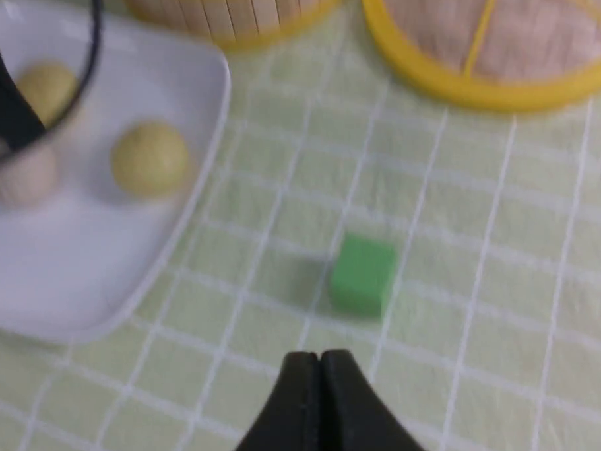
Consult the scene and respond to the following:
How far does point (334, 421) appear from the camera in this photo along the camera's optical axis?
0.284 feet

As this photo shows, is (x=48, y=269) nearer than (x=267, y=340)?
No

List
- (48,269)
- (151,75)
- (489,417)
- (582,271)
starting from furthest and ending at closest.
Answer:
(151,75)
(48,269)
(582,271)
(489,417)

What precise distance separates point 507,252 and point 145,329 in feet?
0.811

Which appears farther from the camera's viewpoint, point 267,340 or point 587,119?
point 587,119

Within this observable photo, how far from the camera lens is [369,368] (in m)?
0.372

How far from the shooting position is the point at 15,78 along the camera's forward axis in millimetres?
503

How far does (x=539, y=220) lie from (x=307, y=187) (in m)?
0.160

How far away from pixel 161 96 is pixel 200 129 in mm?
50

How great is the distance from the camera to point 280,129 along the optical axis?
0.462m

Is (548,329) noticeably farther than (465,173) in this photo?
No

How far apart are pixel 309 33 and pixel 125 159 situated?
7.60 inches

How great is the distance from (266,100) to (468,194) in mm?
173

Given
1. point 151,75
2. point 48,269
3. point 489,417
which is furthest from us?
point 151,75

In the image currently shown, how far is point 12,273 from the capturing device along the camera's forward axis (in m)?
0.428

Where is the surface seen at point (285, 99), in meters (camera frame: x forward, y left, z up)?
(0.474, 0.011, 0.099)

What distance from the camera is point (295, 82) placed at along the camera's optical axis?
1.574 feet

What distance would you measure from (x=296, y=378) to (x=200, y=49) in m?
0.405

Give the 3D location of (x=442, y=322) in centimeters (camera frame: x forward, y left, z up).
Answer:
(38.1, -9.0, -6.2)

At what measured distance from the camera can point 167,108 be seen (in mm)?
472

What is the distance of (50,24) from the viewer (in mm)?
509

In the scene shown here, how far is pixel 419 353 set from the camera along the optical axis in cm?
37.4

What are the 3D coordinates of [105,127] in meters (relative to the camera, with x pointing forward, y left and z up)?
(0.472, 0.153, 0.077)
